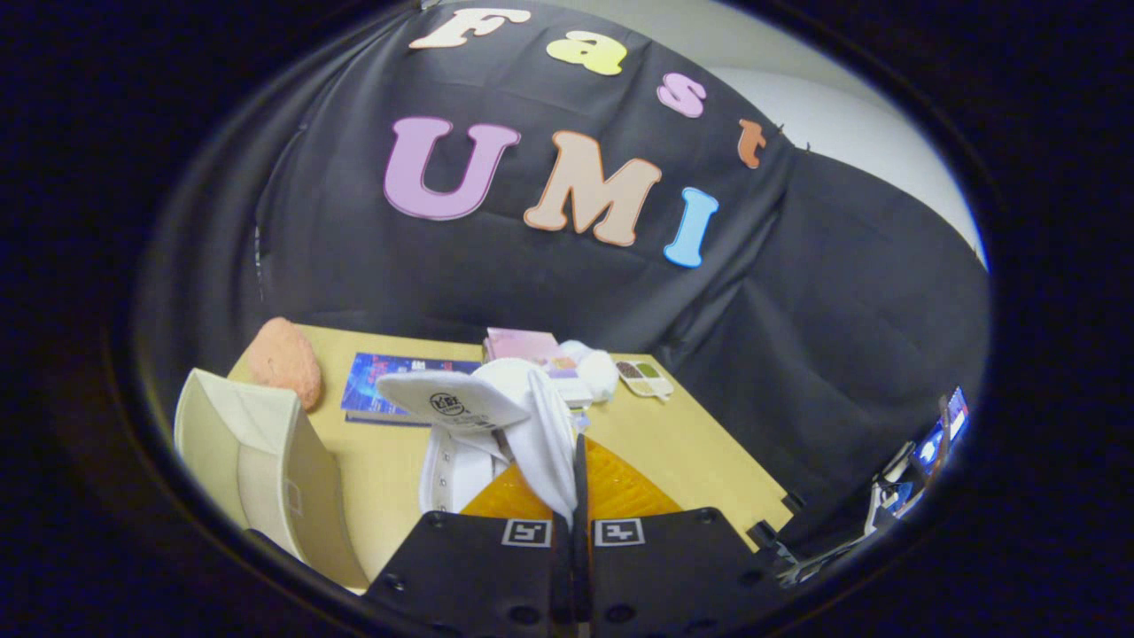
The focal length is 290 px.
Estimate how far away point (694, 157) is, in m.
0.732
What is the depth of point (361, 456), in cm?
30.9
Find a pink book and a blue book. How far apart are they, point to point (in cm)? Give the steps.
Pink book: pixel (522, 344), depth ≈ 61.1 cm
Blue book: pixel (364, 386), depth ≈ 39.7 cm
Gap in the image plane ≈ 26.2 cm
Depth gap = 61.1 - 39.7 = 21.4 cm
Distance = √(gap in the image plane² + depth gap²) = √(26.2² + 21.4²) = 33.8 cm
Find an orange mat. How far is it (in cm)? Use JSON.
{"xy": [620, 487], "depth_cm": 9.4}
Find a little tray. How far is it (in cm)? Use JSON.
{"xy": [647, 378], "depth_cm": 78.6}
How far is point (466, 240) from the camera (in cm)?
66.8
